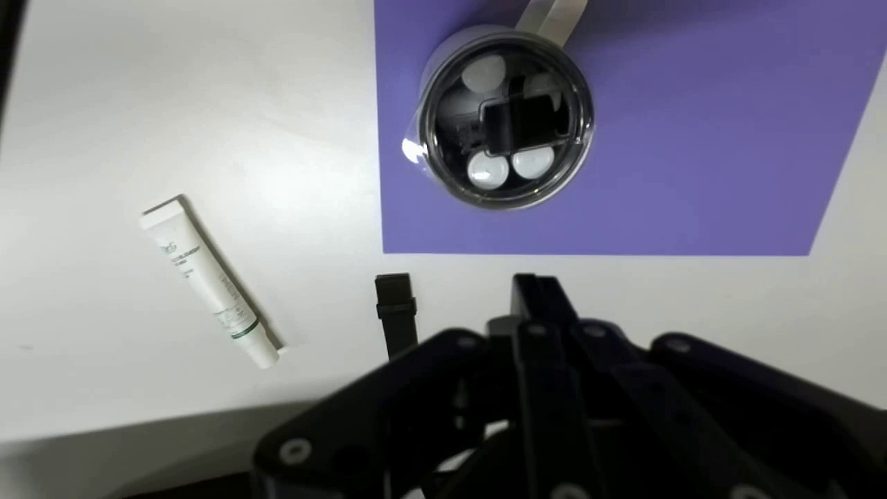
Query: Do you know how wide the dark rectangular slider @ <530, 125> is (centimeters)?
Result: About 2.4 cm across.
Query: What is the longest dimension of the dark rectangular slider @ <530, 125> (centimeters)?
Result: Somewhere around 3.6 cm.
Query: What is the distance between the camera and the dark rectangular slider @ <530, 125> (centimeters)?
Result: It's roughly 24.7 cm from the lens.
